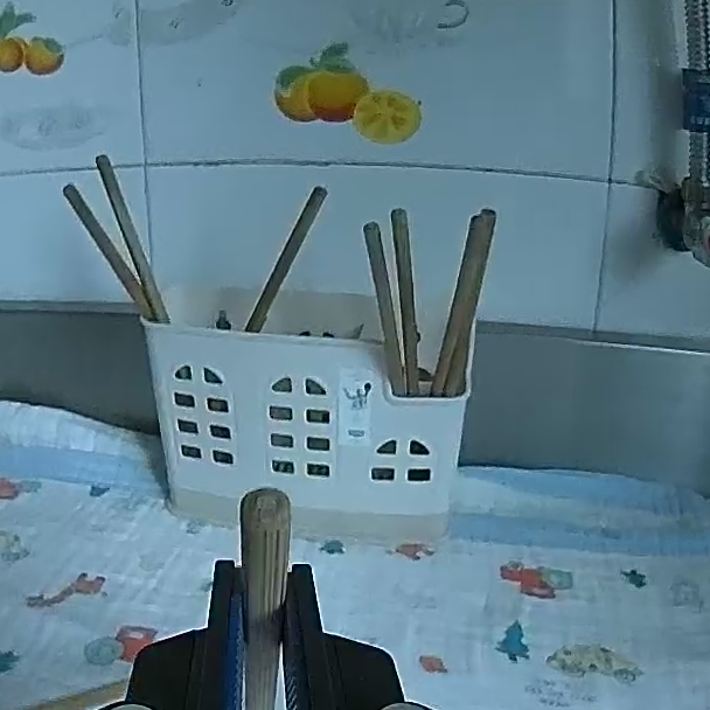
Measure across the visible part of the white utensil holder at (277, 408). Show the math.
Actual span: about 18.8 cm
Opposite edges: (156, 401), (462, 426)
Apparent span = sqrt((462 - 156)^2 + (426 - 401)^2) = 307 px
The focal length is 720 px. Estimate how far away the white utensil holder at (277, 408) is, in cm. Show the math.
Distance = focal length * actual span / apparent span = 720 * 18.8 / 307 = 44.1 cm
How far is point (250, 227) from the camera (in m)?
0.509
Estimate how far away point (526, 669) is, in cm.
34.1
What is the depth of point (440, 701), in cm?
32.9
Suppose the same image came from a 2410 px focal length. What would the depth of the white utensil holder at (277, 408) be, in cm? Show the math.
Distance = focal length * actual span / apparent span = 2410 * 18.8 / 307 = 147.6 cm
